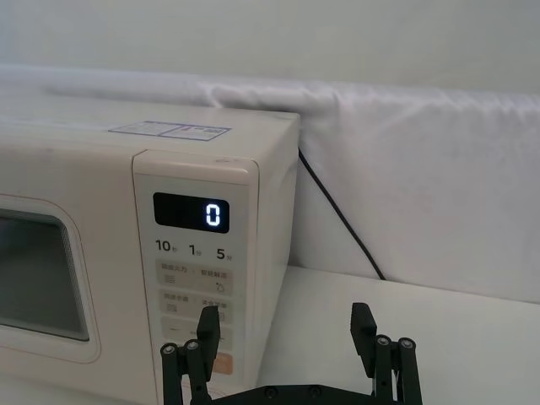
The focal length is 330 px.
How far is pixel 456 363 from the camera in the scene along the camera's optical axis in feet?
1.290

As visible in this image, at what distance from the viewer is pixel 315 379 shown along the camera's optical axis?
14.30 inches

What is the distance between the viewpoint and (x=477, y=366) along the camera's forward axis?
39.1 centimetres

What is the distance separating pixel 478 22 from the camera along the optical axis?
1.561 ft

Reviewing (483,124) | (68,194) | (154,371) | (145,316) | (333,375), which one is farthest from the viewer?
(483,124)

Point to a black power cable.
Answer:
[343, 218]

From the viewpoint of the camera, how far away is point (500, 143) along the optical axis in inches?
16.85

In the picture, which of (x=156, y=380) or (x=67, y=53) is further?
(x=67, y=53)

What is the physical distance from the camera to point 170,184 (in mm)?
213

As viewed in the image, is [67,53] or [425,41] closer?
[425,41]

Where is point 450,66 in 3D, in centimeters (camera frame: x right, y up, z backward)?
(27.6, 21.1, -50.2)

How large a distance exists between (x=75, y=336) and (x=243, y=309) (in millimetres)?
169

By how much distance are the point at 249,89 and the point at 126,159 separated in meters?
0.298

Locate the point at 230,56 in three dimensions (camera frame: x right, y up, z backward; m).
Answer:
(-0.065, 0.250, -0.557)

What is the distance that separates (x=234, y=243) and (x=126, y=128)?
6.06 inches

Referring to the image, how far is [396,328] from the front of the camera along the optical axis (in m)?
0.442

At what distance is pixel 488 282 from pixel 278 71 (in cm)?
47.1

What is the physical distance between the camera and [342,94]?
1.474 ft
